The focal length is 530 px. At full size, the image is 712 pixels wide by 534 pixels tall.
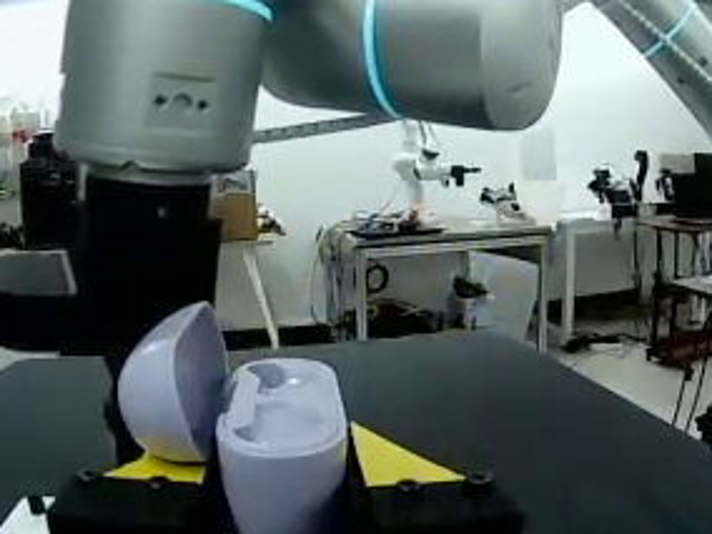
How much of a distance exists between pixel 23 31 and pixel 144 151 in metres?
3.56

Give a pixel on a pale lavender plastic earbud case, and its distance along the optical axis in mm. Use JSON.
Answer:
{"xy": [282, 477], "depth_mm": 92}

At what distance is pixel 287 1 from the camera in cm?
21.3

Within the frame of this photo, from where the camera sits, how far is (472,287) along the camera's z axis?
3.04 meters

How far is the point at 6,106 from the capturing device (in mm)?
2689

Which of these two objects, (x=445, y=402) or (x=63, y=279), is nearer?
(x=63, y=279)

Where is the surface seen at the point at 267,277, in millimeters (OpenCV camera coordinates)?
(-516, 60, 3057)

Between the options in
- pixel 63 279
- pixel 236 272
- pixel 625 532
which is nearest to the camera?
pixel 63 279

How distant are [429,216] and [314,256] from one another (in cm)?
73.1

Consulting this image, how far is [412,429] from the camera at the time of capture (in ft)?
1.47

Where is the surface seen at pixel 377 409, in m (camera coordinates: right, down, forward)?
(0.022, 0.136, 0.493)

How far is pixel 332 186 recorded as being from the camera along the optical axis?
10.048 ft

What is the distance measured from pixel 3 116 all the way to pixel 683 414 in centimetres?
396.3

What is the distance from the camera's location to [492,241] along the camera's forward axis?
2.34 metres

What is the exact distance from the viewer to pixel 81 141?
19.1 cm

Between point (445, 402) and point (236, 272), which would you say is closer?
point (445, 402)

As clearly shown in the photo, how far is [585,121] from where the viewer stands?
3.28 meters

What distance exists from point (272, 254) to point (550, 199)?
1.61 metres
